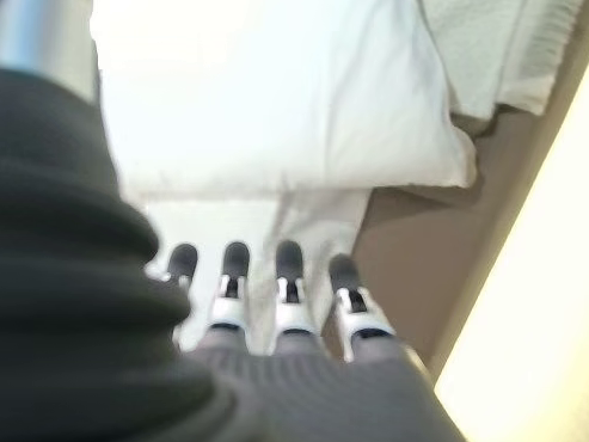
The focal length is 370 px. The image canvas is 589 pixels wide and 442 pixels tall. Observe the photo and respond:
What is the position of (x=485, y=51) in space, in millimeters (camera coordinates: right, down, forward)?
(213, -193, 474)

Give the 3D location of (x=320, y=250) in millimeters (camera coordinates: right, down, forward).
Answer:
(36, 42, 554)

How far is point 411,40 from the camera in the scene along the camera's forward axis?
437 mm

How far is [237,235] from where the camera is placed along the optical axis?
1.827 feet

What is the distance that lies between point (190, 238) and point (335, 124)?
1.050 ft

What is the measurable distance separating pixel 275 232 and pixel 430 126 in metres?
0.229

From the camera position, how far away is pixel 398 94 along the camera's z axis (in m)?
0.427

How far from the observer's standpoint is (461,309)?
496 mm

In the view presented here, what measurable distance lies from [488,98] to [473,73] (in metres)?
0.033

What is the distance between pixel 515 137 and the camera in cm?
49.3

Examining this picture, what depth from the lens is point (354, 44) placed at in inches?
17.28

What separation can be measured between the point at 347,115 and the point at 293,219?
0.162 meters

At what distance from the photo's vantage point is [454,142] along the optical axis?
16.99 inches

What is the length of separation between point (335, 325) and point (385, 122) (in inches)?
11.87

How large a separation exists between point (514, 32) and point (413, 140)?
18.0 cm

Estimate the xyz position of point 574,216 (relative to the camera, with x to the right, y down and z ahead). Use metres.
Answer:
(0.358, -0.006, 0.565)

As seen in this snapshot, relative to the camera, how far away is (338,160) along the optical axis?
44.5 cm

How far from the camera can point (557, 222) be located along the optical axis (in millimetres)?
552
